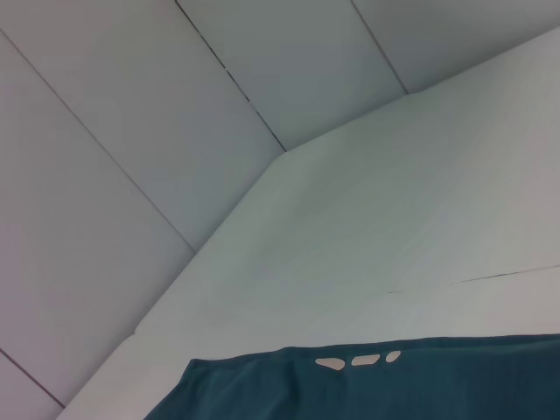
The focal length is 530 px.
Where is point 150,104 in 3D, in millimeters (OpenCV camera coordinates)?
(-289, -234, 1147)

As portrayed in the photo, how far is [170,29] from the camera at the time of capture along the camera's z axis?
1207 millimetres

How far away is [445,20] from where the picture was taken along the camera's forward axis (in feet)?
3.119

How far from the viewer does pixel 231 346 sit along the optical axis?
0.694m

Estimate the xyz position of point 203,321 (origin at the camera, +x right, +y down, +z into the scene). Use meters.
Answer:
(-0.126, 0.169, 0.829)

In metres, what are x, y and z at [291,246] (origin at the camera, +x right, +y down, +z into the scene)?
(0.012, 0.053, 0.836)

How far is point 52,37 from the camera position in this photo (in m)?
1.022

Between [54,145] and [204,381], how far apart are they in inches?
23.22

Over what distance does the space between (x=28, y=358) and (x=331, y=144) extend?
717mm

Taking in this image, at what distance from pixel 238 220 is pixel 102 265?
29.5 cm

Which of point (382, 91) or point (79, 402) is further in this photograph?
point (382, 91)

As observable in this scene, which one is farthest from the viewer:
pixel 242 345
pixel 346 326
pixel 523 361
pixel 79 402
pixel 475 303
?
pixel 79 402

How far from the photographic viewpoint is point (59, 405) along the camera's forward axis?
937 millimetres

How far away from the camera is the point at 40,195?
3.206 feet

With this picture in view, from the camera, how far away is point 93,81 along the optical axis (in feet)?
3.505

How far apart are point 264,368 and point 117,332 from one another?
0.531 meters

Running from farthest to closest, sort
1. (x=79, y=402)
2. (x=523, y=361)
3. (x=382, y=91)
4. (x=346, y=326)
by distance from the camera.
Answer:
(x=382, y=91) > (x=79, y=402) > (x=346, y=326) > (x=523, y=361)

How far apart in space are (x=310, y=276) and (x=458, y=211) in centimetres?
21.4

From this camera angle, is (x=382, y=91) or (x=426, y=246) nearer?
(x=426, y=246)

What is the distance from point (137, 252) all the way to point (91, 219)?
114 millimetres

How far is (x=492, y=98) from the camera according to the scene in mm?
795

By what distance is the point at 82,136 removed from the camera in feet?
3.419

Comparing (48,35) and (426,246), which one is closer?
(426,246)
